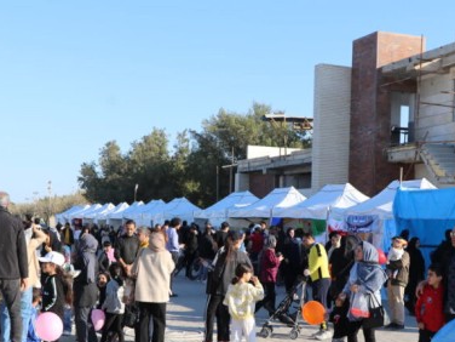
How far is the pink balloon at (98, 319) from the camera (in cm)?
921.9
